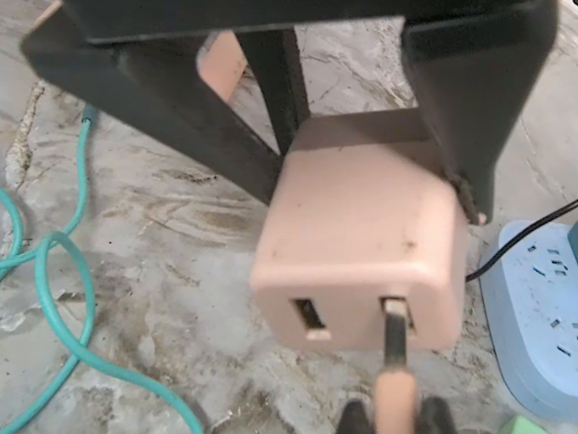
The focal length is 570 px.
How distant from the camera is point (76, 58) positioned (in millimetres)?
93

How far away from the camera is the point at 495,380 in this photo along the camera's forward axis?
29.6 centimetres

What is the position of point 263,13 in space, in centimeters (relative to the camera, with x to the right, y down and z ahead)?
(-0.3, -2.5, 7.5)

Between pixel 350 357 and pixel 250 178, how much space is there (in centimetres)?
18.1

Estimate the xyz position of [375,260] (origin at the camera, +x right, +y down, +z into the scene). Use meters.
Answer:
(0.016, 0.007, 0.107)

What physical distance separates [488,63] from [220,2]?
0.037m

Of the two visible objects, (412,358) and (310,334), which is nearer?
(310,334)

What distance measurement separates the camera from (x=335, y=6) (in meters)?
0.071

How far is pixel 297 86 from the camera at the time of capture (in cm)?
14.2

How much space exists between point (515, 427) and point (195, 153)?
0.687 ft

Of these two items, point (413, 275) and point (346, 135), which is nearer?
point (413, 275)

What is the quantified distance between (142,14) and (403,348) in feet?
0.218

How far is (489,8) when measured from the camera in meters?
0.064

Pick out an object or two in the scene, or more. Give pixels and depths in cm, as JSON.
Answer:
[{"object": "pink USB plug", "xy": [395, 387], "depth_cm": 9.4}, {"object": "pink adapter", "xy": [356, 269], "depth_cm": 10.8}]

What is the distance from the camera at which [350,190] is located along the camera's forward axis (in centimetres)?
11.9

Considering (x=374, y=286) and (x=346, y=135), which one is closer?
(x=374, y=286)

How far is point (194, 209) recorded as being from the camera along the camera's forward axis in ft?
1.040

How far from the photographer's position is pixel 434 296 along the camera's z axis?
0.349ft
